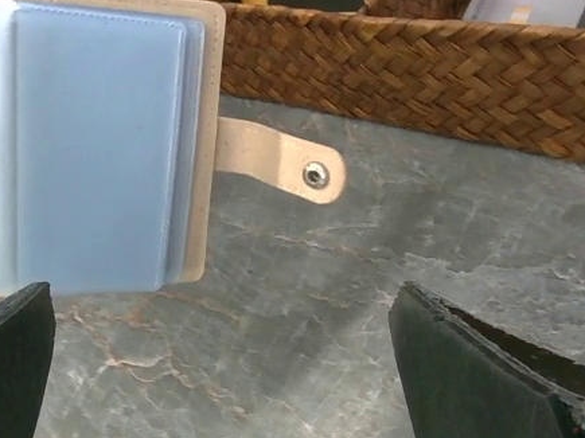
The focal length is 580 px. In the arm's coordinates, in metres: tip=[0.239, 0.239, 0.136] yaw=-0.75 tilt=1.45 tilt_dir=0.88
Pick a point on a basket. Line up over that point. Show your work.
Basket: pixel (542, 90)
Where the gripper would land: (356, 405)
Offset right in the image ≈ 0.098 m
Offset up in the image ≈ 0.097 m
Image right, in the arm's axes = (cos(yaw), sin(yaw)) = (cos(-0.75), sin(-0.75)) = (0.732, -0.682)
Image up, in the arm's axes = (-sin(yaw), cos(yaw)) = (0.682, 0.732)
Move = offset right × image right + offset up × image up = 0.098 × (0.732, -0.682) + 0.097 × (0.682, 0.732) = (0.138, 0.004) m
Goal = tip + move = (0.239, 0.239) + (0.138, 0.004) = (0.377, 0.243) m
Length of the move = √(0.138² + 0.004²) = 0.138 m
Already lined up (within 0.02 m)? 0.138 ≥ 0.02, so no
